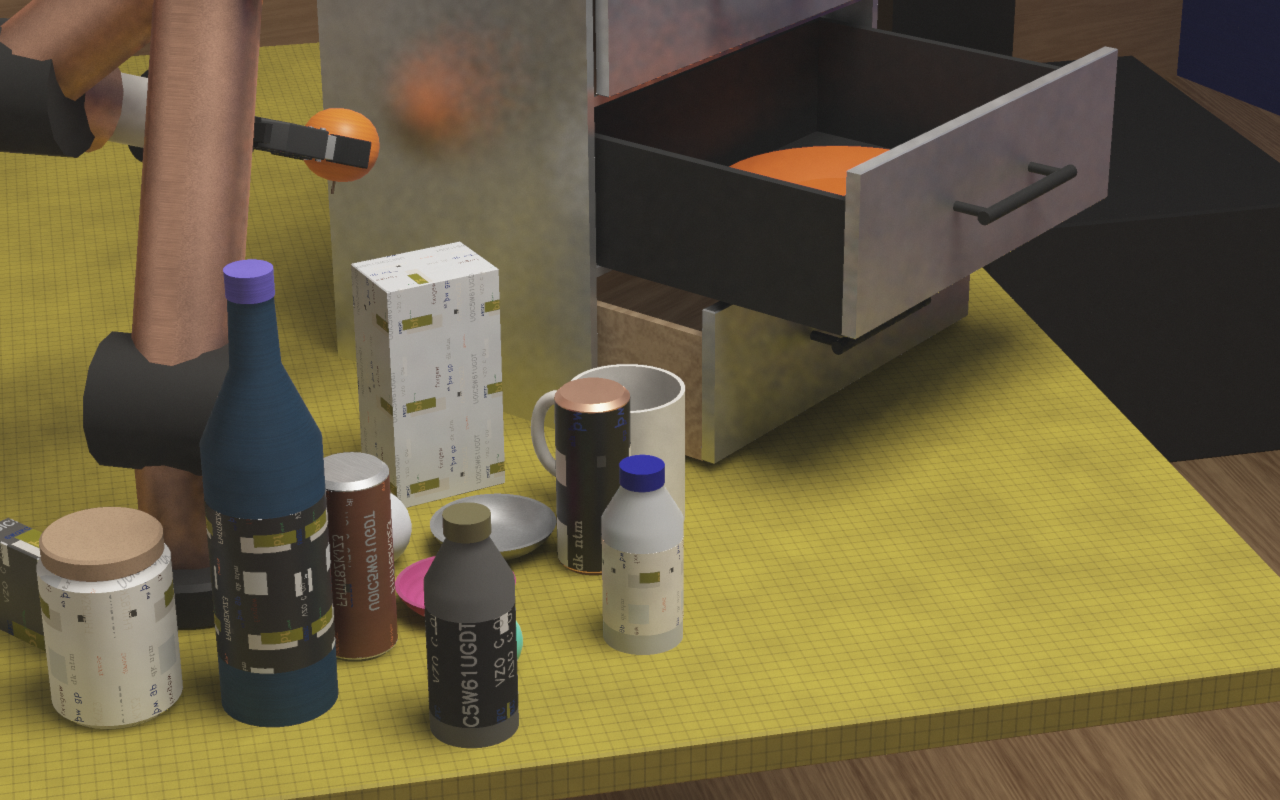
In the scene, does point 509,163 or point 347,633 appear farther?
point 509,163

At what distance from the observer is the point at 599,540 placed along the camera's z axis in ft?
5.99

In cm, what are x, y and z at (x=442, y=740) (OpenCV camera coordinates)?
(-12.5, 21.6, 164.3)

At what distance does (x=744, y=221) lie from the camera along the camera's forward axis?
1.89 m

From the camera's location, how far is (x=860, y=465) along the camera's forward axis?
6.565 feet

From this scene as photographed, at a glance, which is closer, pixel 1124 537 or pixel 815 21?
pixel 1124 537

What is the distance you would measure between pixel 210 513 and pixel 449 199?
50.6 centimetres

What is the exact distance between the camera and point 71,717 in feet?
5.44

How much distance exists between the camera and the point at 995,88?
2.14 meters

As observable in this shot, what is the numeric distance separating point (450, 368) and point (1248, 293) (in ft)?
6.95

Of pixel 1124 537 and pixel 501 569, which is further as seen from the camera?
pixel 1124 537

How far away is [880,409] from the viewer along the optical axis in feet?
6.87

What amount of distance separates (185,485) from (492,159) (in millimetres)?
400

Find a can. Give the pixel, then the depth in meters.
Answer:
[588, 465], 1.802 meters

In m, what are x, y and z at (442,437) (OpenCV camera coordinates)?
(-0.147, 0.028, 1.932)

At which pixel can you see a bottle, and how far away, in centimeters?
(471, 634), 160.2 centimeters

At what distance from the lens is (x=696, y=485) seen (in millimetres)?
1971

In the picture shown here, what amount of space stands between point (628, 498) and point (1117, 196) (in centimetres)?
218.8

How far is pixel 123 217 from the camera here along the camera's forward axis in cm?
250.3
